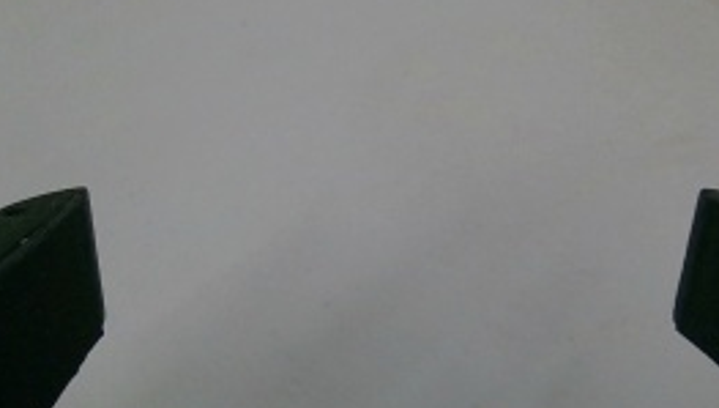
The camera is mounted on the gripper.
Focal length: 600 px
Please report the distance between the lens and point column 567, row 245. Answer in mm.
178

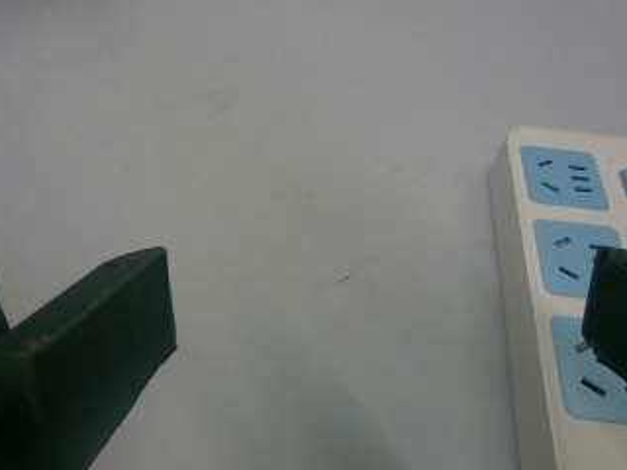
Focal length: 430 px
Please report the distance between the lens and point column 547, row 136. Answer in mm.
196

